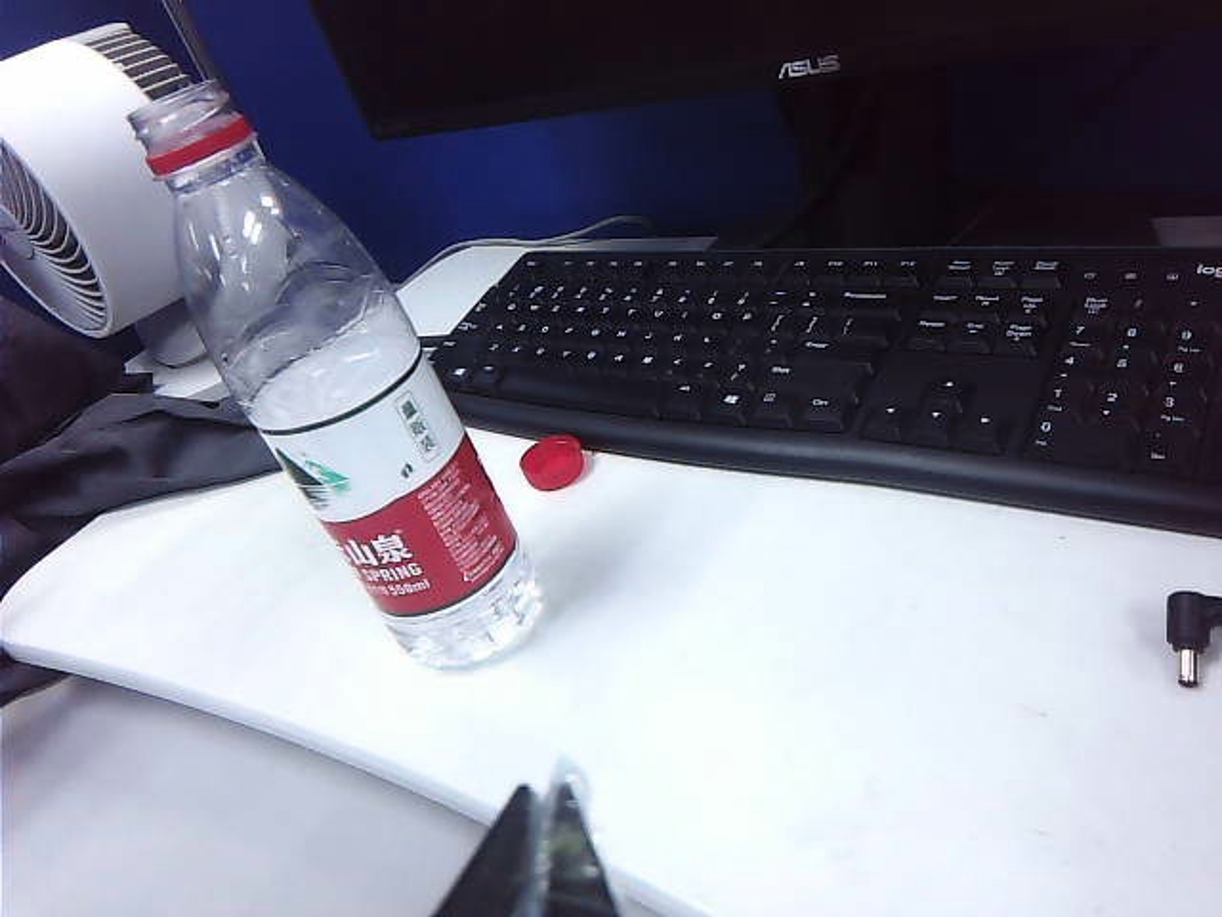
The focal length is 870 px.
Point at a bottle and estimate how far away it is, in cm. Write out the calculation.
Location: (365, 404)
Edge pixels: (174, 93), (488, 658)
Span in pixels = √((488 - 174)² + (658 - 93)²) = 646 px
Real span ≈ 22.5 cm
Depth = focal length × real span / span in pixels = 870 × 22.5 / 646 = 30.3 cm
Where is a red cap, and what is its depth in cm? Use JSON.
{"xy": [552, 463], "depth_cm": 44.6}
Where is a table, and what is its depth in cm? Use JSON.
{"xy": [860, 629], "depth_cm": 31.9}
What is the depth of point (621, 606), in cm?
36.2
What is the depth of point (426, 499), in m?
0.308
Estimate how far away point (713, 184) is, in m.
0.631
